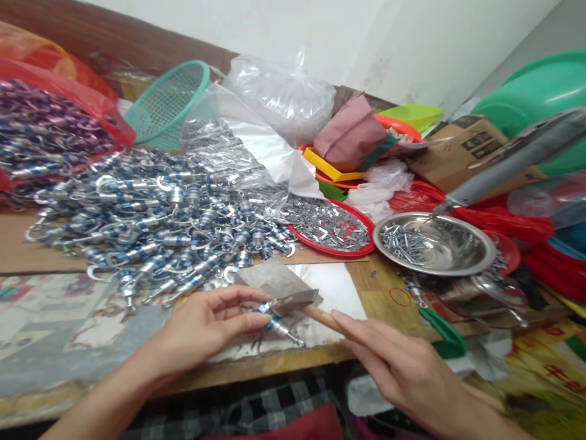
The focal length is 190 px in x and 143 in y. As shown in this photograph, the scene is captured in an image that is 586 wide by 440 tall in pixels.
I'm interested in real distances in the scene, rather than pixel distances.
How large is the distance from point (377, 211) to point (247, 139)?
1.250 ft

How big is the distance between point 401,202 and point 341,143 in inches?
10.15

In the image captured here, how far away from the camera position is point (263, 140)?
0.429 m

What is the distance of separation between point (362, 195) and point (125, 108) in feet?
2.301

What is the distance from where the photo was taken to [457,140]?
42.4 centimetres

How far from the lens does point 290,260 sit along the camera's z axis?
1.152 ft

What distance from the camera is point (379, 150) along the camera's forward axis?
40.9 cm

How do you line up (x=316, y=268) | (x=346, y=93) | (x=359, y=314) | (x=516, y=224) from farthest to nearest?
(x=346, y=93) > (x=516, y=224) > (x=316, y=268) > (x=359, y=314)

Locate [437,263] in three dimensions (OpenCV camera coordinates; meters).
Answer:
(0.321, 0.128, 0.418)

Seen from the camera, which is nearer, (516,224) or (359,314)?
(359,314)

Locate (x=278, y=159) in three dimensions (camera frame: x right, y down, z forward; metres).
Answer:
(-0.031, -0.172, 0.419)

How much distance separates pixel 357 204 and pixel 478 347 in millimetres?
650

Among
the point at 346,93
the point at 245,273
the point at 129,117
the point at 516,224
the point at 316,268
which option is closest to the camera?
the point at 245,273

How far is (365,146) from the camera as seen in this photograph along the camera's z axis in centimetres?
42.1

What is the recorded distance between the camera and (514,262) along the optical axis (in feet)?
1.425

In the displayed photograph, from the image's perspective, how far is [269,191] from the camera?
0.400 meters

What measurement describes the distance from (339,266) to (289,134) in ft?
1.500

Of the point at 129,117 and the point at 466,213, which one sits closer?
the point at 466,213

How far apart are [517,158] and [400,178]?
0.881 feet

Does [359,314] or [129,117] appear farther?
[129,117]

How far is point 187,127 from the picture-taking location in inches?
14.47

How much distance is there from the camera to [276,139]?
45.3 cm

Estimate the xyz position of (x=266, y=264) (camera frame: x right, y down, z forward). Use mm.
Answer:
(-37, 85, 275)
